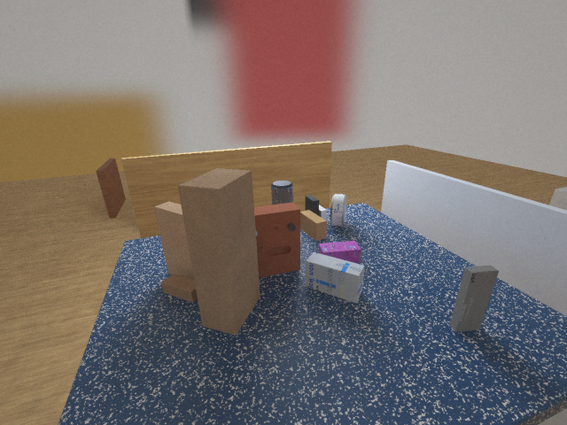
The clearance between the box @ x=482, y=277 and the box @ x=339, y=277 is 13.8 cm.
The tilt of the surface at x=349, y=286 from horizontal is 90 deg.
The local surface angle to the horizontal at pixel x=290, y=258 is 90 deg.
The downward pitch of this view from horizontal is 23 deg.
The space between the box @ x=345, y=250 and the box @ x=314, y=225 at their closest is 7.1 cm.
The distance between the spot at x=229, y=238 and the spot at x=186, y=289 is 18.2 cm.
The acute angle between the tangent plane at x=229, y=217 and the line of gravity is 0 deg.
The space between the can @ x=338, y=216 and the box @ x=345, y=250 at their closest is 11.1 cm.
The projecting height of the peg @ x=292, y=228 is 1.0 cm.
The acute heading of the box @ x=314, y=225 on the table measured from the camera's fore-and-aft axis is 26 deg.
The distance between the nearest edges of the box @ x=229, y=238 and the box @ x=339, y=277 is 8.7 cm.
